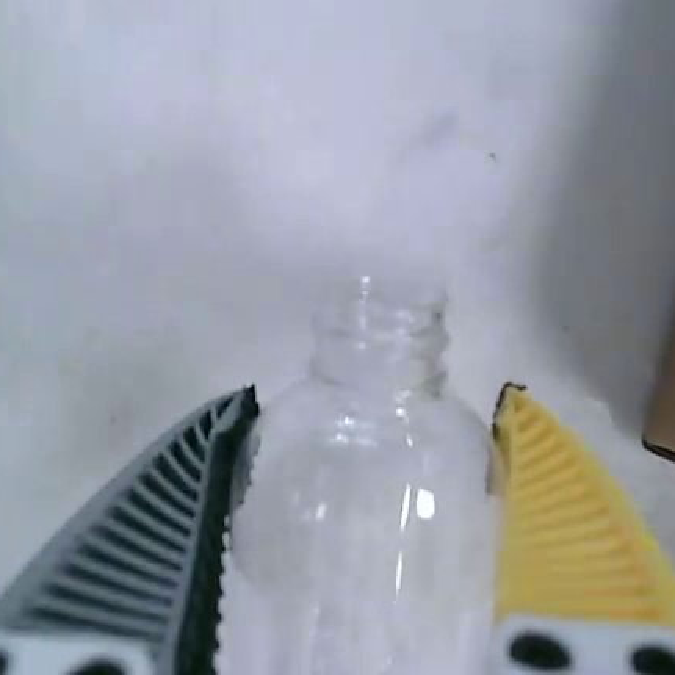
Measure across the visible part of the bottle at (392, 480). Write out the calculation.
Real size: about 4.1 cm
Edges: (243, 471), (499, 488)
Size in the image = sqrt((499 - 243)^2 + (488 - 471)^2) = 257 px
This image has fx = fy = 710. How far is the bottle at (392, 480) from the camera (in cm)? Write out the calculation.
Distance = focal length * real size / size in the image = 710 * 4.1 / 257 = 11.3 cm
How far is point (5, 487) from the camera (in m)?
0.151
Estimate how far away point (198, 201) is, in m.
0.155
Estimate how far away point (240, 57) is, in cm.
15.7
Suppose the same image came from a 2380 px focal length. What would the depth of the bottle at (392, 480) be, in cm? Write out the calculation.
Distance = focal length * real size / size in the image = 2380 * 4.1 / 257 = 38.0 cm
